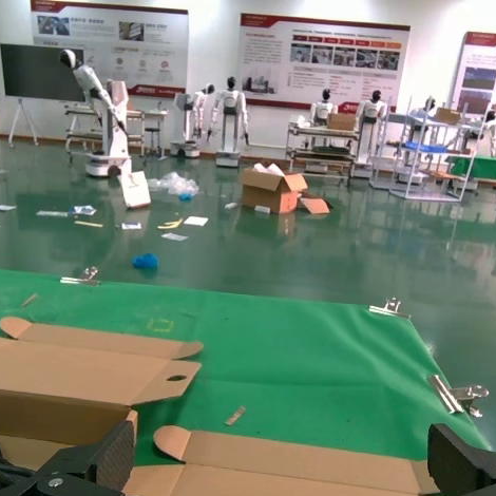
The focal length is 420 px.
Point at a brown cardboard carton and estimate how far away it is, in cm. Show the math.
Location: (337, 121)
Endpoints: (328, 121), (355, 121)
Span in pixels = 355 - 328 = 27 px
True span ≈ 38.1 cm
Distance from the camera = focal length × true span / span in pixels = 420 × 38.1 / 27 = 592.7 cm
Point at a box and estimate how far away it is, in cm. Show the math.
Location: (269, 190)
Endpoints: (242, 189), (298, 195)
Span in pixels = √((298 - 242)² + (195 - 189)²) = 56 px
True span ≈ 59.5 cm
Distance from the camera = focal length × true span / span in pixels = 420 × 59.5 / 56 = 446.2 cm
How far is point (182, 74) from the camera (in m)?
6.391
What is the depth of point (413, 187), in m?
5.999
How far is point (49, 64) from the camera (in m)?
6.285
